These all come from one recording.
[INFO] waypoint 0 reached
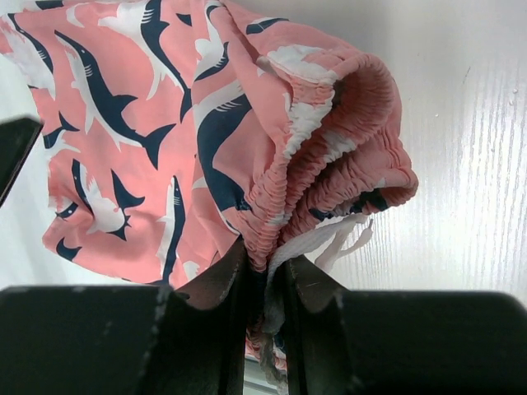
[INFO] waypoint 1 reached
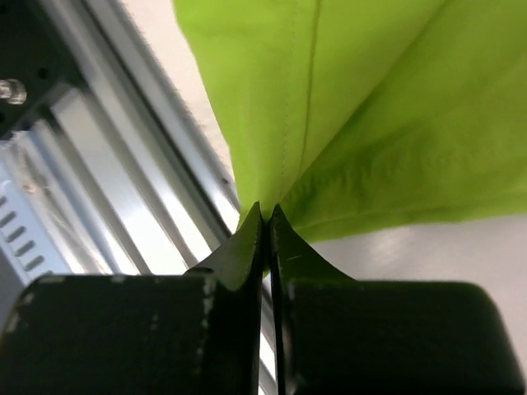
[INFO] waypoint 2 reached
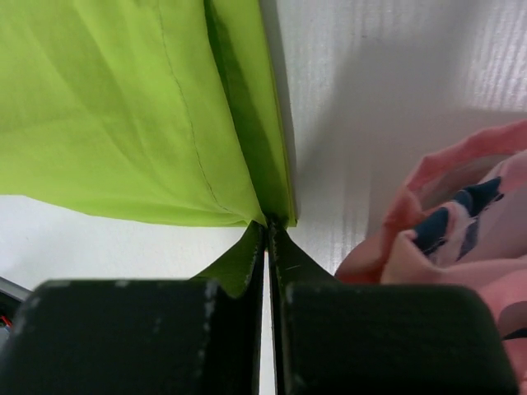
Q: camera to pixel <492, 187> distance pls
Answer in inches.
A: About 3.5 in.
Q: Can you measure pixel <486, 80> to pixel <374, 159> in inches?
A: About 1.7 in.
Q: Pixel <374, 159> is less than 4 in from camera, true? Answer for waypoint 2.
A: No.
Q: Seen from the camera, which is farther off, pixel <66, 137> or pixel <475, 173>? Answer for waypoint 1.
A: Pixel <66, 137>.
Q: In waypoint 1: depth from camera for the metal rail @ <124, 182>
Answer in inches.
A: About 6.9 in.
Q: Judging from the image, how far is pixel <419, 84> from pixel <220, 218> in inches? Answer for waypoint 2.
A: About 4.3 in.
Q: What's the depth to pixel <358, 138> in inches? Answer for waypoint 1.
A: About 6.1 in.
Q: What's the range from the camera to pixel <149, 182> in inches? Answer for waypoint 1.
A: About 6.9 in.
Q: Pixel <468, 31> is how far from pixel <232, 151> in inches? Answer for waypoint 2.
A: About 3.7 in.
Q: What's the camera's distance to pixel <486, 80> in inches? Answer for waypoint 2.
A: About 3.9 in.
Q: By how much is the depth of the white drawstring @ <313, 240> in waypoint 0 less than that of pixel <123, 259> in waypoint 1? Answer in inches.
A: 1.9 in.
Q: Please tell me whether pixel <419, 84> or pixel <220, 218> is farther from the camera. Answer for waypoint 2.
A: Pixel <220, 218>.
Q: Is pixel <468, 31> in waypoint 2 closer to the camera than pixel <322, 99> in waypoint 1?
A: Yes.
